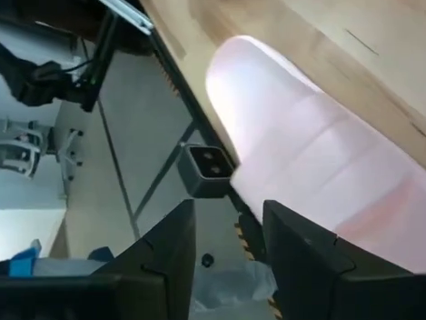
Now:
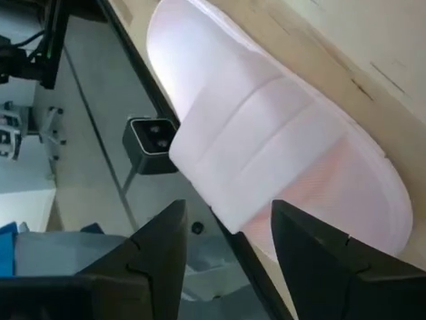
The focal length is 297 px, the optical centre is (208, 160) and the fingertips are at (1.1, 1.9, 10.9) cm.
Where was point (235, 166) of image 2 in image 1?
[301, 196]
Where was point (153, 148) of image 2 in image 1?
[208, 173]
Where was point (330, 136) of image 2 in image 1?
[397, 174]
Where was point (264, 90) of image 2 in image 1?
[334, 129]
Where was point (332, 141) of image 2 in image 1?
[399, 178]
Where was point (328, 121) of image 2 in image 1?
[395, 159]
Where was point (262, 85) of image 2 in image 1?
[331, 125]
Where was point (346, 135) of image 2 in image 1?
[412, 174]
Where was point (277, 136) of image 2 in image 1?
[345, 171]
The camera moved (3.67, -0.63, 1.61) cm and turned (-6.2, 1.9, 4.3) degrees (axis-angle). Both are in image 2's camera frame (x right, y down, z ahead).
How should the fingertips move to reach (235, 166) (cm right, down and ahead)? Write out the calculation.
Match in image 1: (301, 196)
Lens distortion: small
With the camera's turn undone = (301, 196) rotated by (6.2, -1.9, -4.3) degrees = (291, 157)
Parallax in x = 291 - 235 = 56 px
Pixels from centre = 291 - 208 = 83 px
Depth = (focal length · move right - pixels from centre · move ahead) / parallax = (297 · 3.67 - 83 · 1.61) / 56 = (1089.99 - 133.63) / 56 = 956.36 / 56 = 17.1 cm
Right of the camera = (x - centre x) · depth / focal length = (235 - 208) · 17.1 / 297 = 1.6 cm
Down from the camera = (y - centre y) · depth / focal length = (166 - 160) · 17.1 / 297 = 0.3 cm
Offset = (right, down, depth) - fingertips = (1.6, 0.3, 17.1) - (1.1, 1.9, 10.9) = (0.5, -1.6, 6.2) cm
Would closing now pinch that exact spot? no
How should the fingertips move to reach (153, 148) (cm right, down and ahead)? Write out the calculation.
Match in image 1: (208, 173)
Lens distortion: small
With the camera's turn undone = (208, 173) rotated by (6.2, -1.9, -4.3) degrees = (198, 141)
Parallax in x = 198 - 153 = 45 px
Pixels from centre = 198 - 208 = -10 px
Depth = (focal length · move right - pixels from centre · move ahead) / parallax = (297 · 3.67 - (-10) · 1.61) / 45 = (1089.99 - (-16.1)) / 45 = 1106.09 / 45 = 24.6 cm
Right of the camera = (x - centre x) · depth / focal length = (153 - 208) · 24.6 / 297 = -4.6 cm
Down from the camera = (y - centre y) · depth / focal length = (148 - 160) · 24.6 / 297 = -1.0 cm
Offset = (right, down, depth) - fingertips = (-4.6, -1.0, 24.6) - (1.1, 1.9, 10.9) = (-5.7, -2.9, 13.7) cm
Would closing now pinch that exact spot? no
